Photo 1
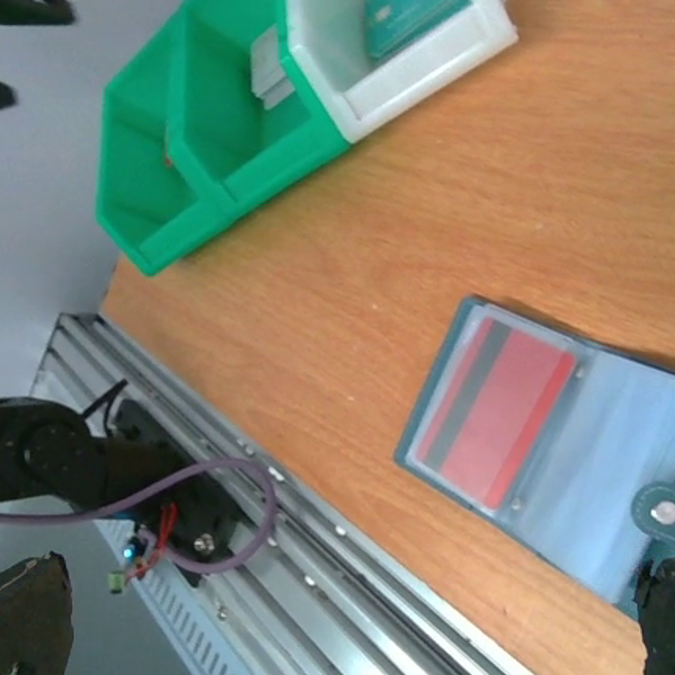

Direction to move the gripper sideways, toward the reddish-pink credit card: right.
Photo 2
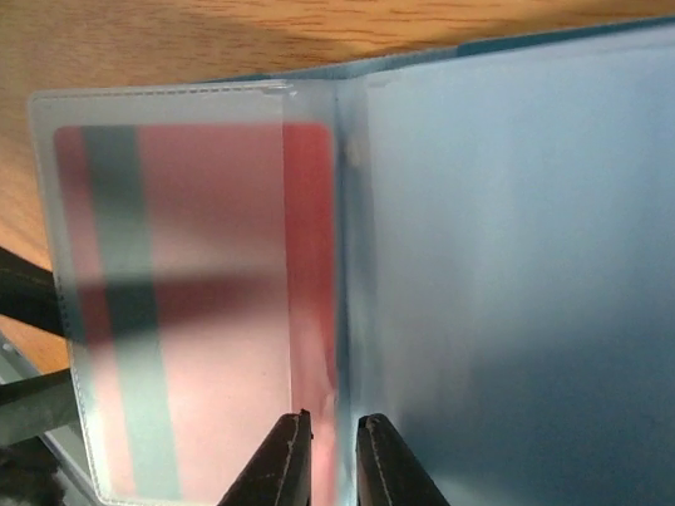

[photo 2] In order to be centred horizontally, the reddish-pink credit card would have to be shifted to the right.
